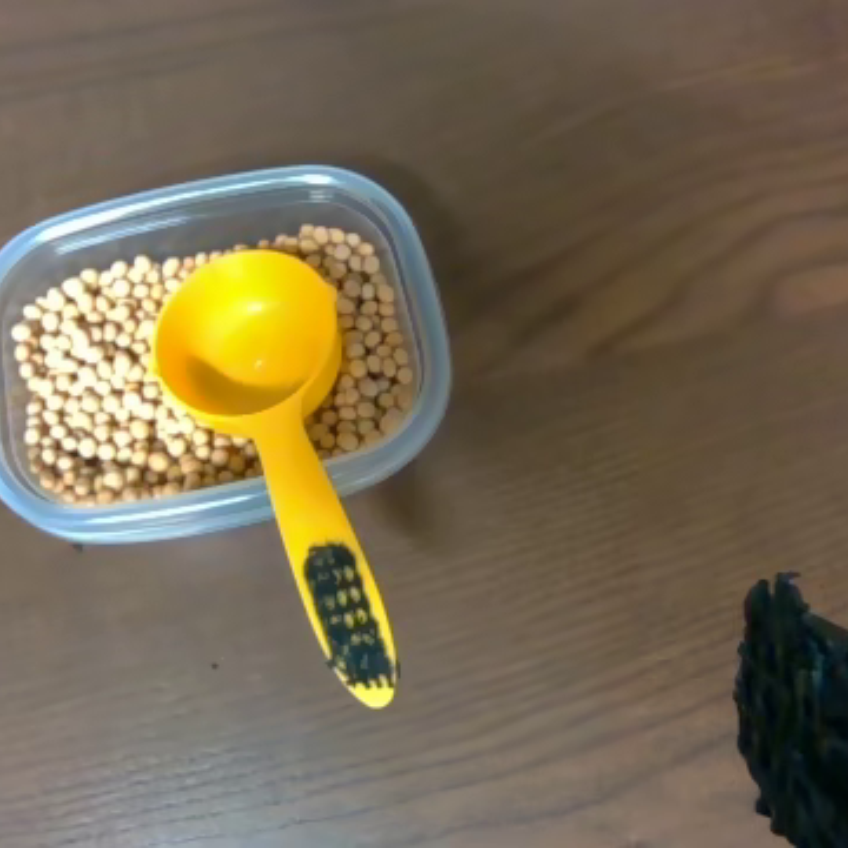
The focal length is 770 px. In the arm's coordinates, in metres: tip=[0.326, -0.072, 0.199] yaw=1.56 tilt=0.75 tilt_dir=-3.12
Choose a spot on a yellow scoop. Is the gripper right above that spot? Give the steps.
Yellow scoop: at (279, 436)
Going straight down, the gripper lands at: (345, 686)
Gap right in the image ≈ -0.021 m
Gap up in the image ≈ 0.074 m
Image right, in the arm's axes = (cos(yaw), sin(yaw)) = (cos(1.56), sin(1.56)) = (0.011, 1.000)
Image up, in the arm's axes = (-sin(yaw), cos(yaw)) = (-1.000, 0.011)
Move = gap right × image right + gap up × image up = -0.021 × (0.011, 1.000) + 0.074 × (-1.000, 0.011) = (-0.074, -0.020) m
Goal = tip + move = (0.326, -0.072) + (-0.074, -0.020) = (0.252, -0.092) m
Distance to move = √((-0.074)² + (-0.020)²) = 0.077 m
Lined up (within 0.02 m)? 0.077 ≥ 0.02, so no
